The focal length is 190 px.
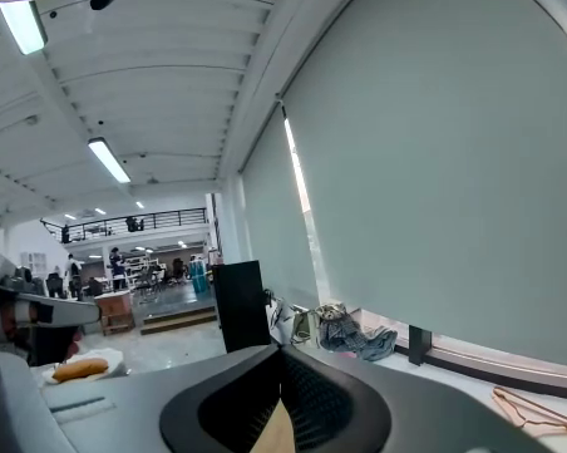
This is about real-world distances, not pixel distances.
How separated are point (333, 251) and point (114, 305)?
4.046m

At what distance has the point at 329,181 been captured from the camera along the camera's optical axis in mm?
1262

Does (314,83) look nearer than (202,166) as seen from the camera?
Yes

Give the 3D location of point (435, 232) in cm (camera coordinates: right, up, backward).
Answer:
(62.6, -0.9, -65.5)

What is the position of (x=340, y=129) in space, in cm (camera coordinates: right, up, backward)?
(35.1, 60.6, -110.5)

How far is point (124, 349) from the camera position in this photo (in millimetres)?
1935

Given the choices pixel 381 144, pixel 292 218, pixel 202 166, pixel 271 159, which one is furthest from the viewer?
pixel 202 166

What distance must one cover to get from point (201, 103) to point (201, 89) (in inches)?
8.51

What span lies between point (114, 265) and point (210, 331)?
378.1 centimetres

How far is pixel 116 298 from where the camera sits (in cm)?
270.2

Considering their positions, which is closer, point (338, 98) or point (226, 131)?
point (338, 98)

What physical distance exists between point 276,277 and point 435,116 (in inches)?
84.12

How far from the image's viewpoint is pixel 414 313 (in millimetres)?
736

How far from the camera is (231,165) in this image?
10.098 feet

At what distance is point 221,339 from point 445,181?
293.6 centimetres

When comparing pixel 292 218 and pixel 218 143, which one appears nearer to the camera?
pixel 292 218

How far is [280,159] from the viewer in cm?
189.1

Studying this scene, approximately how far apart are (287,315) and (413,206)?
1.554 meters

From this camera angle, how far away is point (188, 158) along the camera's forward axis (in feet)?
10.028

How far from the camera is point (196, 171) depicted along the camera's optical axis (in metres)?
3.563

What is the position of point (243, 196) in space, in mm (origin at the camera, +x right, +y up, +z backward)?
(-677, 527, -3219)

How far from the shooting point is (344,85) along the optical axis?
3.293ft

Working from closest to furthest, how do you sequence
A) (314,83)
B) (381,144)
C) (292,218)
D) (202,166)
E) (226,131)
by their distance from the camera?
(381,144)
(314,83)
(292,218)
(226,131)
(202,166)
